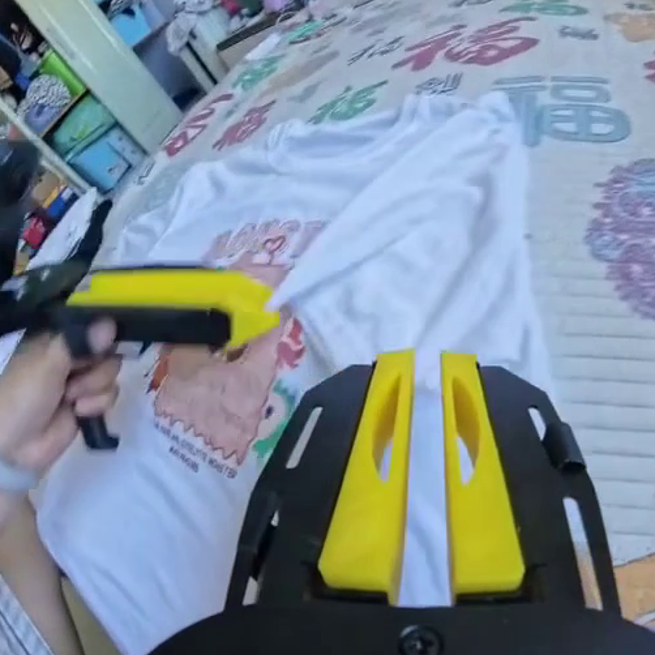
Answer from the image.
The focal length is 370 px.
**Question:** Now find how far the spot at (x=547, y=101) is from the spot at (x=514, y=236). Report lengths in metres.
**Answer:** Somewhere around 0.207 m.

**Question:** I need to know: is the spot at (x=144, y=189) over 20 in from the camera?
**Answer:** yes

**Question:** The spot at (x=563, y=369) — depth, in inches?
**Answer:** Looks like 7.1 in.

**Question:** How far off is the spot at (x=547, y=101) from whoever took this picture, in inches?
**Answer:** That's 11.9 in.

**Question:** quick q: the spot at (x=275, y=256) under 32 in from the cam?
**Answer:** yes

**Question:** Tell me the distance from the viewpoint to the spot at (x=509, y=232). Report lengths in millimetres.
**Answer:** Roughly 243 mm.

